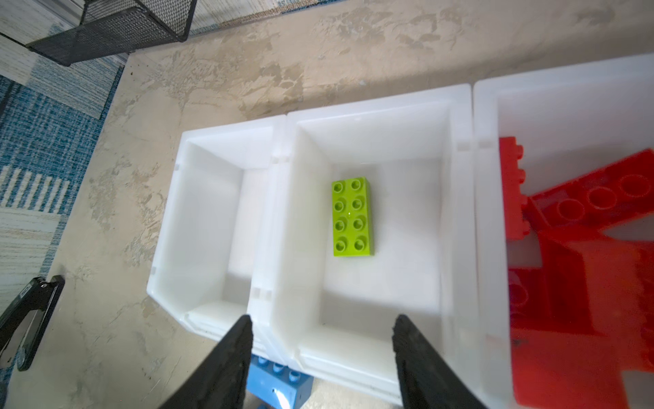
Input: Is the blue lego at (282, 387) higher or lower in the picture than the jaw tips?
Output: Lower.
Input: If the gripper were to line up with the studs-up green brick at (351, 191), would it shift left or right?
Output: Right.
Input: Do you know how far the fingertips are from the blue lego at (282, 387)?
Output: approx 12.7 cm
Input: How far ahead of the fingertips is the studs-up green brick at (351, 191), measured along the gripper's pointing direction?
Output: 12.1 cm.
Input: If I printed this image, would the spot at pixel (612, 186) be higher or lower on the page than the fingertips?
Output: Higher.
